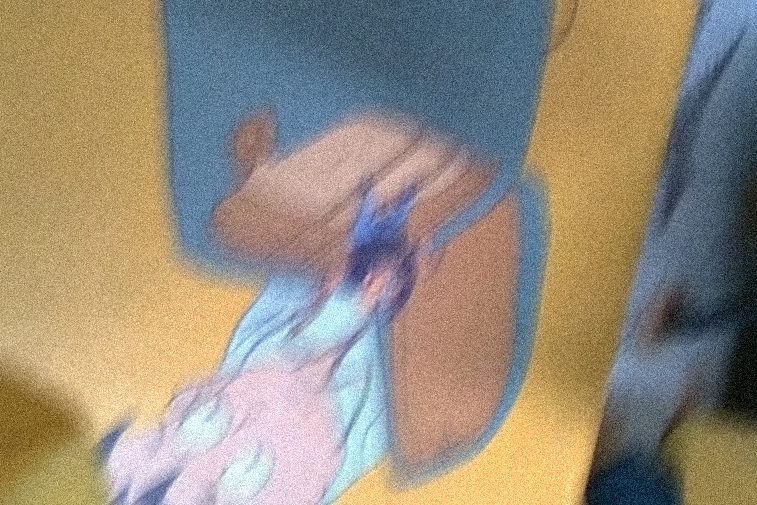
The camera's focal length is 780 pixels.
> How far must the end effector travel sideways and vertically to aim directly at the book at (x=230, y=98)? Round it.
left 0.02m and up 0.04m
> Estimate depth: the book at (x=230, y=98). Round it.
approximately 0.09m
